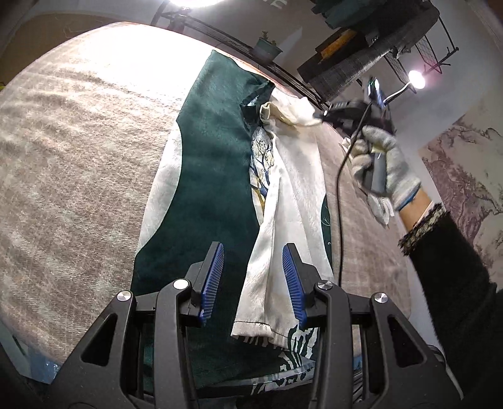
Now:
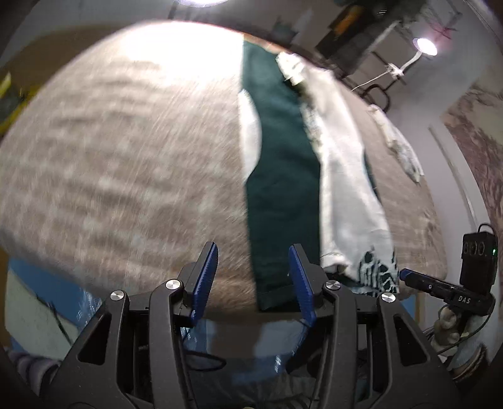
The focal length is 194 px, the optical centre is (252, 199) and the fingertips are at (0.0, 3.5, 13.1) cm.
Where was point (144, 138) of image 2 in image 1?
[54, 184]
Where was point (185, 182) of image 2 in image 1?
[83, 252]
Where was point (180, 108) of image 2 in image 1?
[100, 142]
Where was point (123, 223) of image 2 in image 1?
[30, 289]
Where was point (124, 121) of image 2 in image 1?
[42, 157]
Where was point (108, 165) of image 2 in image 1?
[20, 216]
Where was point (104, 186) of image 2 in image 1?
[15, 242]
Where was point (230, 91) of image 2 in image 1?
[165, 121]
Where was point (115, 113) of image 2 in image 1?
[38, 143]
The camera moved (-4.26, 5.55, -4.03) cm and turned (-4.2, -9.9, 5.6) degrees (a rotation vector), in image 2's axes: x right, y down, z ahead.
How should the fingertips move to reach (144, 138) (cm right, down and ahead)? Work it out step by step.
In image 1: (54, 184)
Lens distortion: too large to triangulate
Depth: about 16.2 cm
Right of the camera: about -10.6 cm
Down from the camera: about -5.9 cm
Offset = (right, down, depth) - fingertips = (-10.6, -5.9, 16.2) - (0.0, 3.5, 13.1) = (-10.6, -9.4, 3.1) cm
Is that point where the fingertips would close? no
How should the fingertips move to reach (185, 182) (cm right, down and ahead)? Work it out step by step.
In image 1: (83, 252)
Lens distortion: too large to triangulate
Depth: about 16.0 cm
Right of the camera: about -5.8 cm
Down from the camera: about -1.4 cm
Offset = (right, down, depth) - fingertips = (-5.8, -1.4, 16.0) - (0.0, 3.5, 13.1) = (-5.8, -4.9, 2.9) cm
Is that point where the fingertips would close? no
